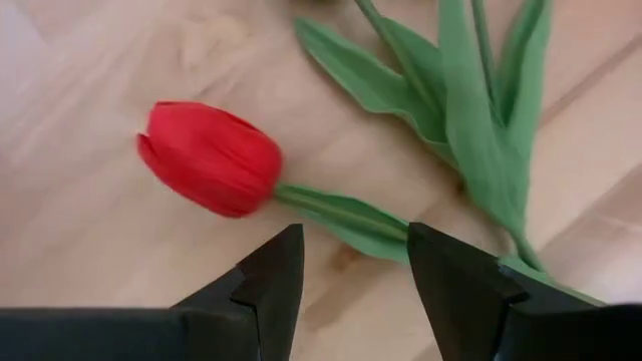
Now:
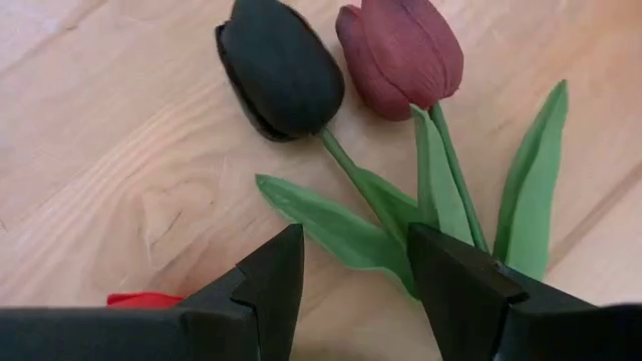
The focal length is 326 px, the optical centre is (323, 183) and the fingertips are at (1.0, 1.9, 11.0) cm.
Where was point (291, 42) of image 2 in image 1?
out of view
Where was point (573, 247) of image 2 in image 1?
[565, 108]
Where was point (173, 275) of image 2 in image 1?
[209, 99]
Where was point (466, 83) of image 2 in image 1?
out of view
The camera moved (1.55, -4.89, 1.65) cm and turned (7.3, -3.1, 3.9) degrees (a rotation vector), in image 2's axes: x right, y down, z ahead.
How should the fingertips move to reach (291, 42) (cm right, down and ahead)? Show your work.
Same point in image 1: out of view, so can't triangulate
Depth ~ 9.9 cm
Right of the camera = (x - centre x) * depth / focal length = (291 - 323) * 9.9 / 326 = -1.0 cm
Down from the camera = (y - centre y) * depth / focal length = (42 - 183) * 9.9 / 326 = -4.3 cm
From the fingertips = (right, down, depth) - fingertips = (-1.0, -4.3, 9.9) - (1.0, 1.9, 11.0) = (-2.0, -6.2, -1.1) cm
Would closing now pinch that exact spot? no
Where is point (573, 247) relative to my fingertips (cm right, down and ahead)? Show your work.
Same point in image 1: (565, 108)
Lens distortion: small
Without the rotation = (565, 108) rotated by (-7.3, 3.1, -3.9) degrees = (583, 131)
Shift in y = 131 - 247 = -116 px
Pixels from centre = 131 - 183 = -52 px
Depth = (focal length * move down - pixels from centre * move ahead) / shift = (326 * (-4.89) - (-52) * 1.65) / (-116) = (-1594.14 - (-85.8)) / (-116) = -1508.34 / (-116) = 13.0 cm
Right of the camera = (x - centre x) * depth / focal length = (573 - 323) * 13.0 / 326 = 10.0 cm
Down from the camera = (y - centre y) * depth / focal length = (247 - 183) * 13.0 / 326 = 2.6 cm
From the fingertips = (right, down, depth) - fingertips = (10.0, 2.6, 13.0) - (1.0, 1.9, 11.0) = (9.0, 0.7, 2.0) cm
Would closing now pinch that exact spot? no
